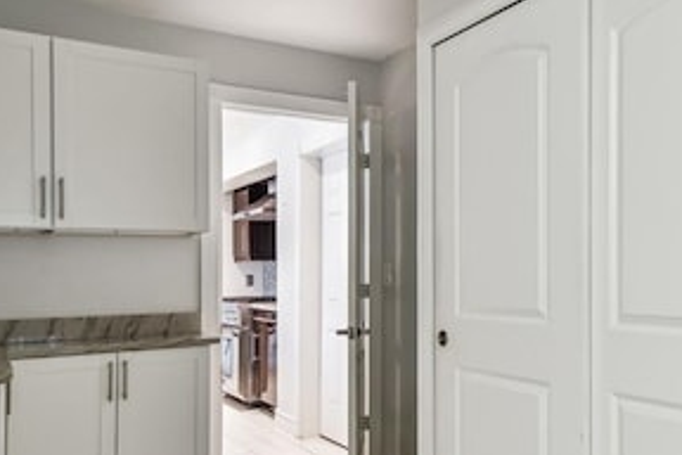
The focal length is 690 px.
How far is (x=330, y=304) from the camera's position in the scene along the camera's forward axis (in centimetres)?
505

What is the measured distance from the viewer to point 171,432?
10.4 feet

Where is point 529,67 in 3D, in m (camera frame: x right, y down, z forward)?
(0.62, -0.51, 2.18)

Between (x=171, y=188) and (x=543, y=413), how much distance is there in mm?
2079

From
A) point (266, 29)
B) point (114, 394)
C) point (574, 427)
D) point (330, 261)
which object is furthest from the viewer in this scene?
point (330, 261)

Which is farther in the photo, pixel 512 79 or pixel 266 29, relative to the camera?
pixel 266 29

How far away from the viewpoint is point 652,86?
1.74 meters

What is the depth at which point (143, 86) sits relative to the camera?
3.36 meters

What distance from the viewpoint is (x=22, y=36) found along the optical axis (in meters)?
3.16

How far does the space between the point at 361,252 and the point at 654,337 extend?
172cm

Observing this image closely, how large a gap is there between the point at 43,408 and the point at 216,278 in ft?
3.54

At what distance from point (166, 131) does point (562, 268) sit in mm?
2089

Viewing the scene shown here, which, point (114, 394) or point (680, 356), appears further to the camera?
point (114, 394)

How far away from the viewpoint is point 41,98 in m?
3.17

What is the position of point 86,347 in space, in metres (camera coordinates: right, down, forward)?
(-1.06, 0.52, 3.09)

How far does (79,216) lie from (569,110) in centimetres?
219

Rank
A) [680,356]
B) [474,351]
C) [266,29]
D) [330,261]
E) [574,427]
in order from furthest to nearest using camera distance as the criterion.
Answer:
1. [330,261]
2. [266,29]
3. [474,351]
4. [574,427]
5. [680,356]

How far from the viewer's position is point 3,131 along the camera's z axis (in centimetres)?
311

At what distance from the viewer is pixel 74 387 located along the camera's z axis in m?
3.01

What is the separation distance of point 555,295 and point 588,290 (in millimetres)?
140

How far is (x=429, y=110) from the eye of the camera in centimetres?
268

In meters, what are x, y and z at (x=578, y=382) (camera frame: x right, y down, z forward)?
(0.71, 0.46, 1.92)

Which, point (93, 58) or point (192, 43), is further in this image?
point (192, 43)
